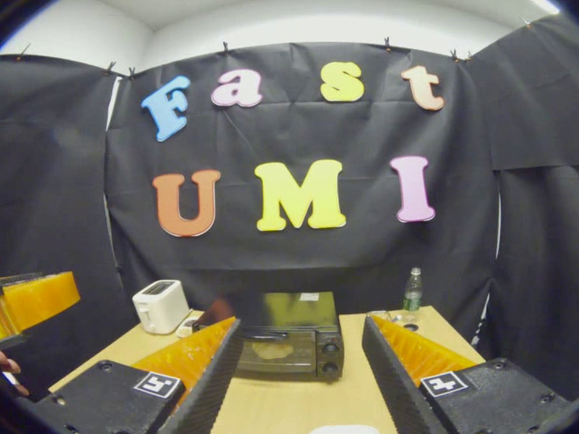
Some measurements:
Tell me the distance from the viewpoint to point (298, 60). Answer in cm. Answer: Depth: 95.2 centimeters.
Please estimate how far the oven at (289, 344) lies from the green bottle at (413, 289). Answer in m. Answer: Close to 0.510 meters.
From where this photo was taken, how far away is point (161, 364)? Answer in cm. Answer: Looks like 8.0 centimeters.
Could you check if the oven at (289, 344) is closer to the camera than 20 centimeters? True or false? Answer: False.
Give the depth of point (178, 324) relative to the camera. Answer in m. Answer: Approximately 0.750 meters.
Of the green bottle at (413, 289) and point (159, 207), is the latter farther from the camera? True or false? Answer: True.
